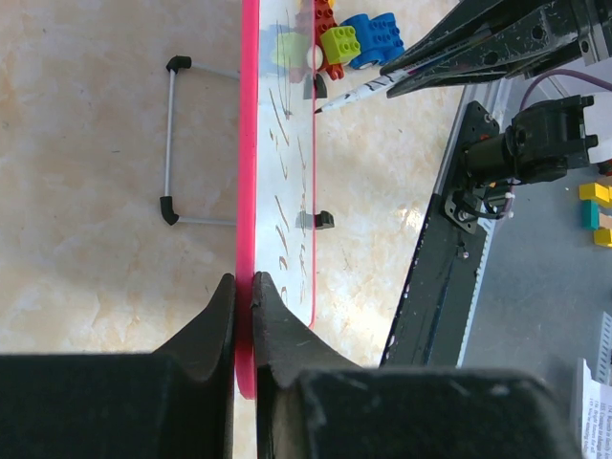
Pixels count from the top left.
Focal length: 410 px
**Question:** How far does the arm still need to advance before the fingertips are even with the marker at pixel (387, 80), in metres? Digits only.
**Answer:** 0.195

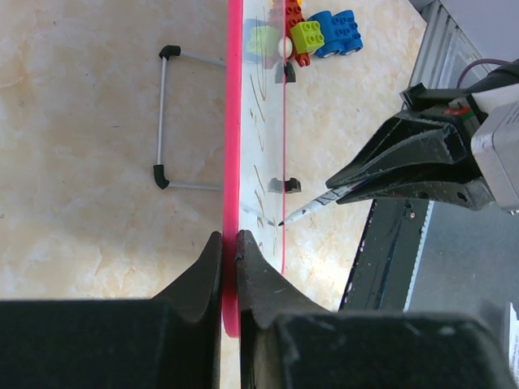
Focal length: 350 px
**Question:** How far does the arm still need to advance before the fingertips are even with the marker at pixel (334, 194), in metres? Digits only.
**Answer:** 0.111

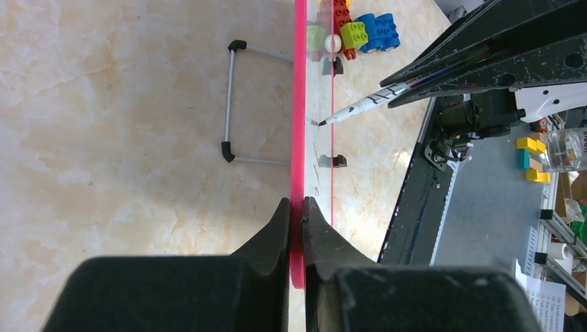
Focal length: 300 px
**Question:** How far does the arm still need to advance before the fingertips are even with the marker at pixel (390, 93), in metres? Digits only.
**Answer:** 0.098

